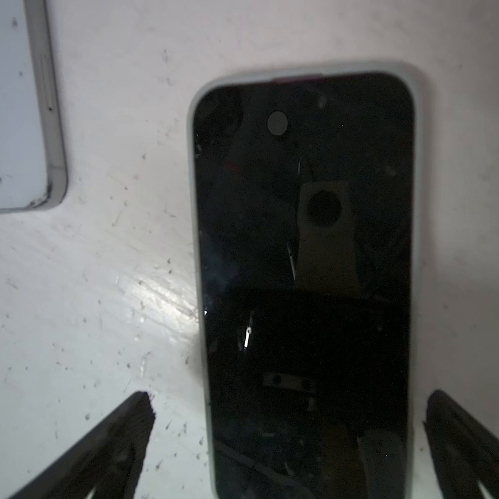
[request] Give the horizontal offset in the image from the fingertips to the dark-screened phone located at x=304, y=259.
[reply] right: 0.6 cm
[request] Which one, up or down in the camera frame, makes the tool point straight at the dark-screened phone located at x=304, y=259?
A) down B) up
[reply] B)
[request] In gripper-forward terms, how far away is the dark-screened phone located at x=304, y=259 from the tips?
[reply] 2.1 cm
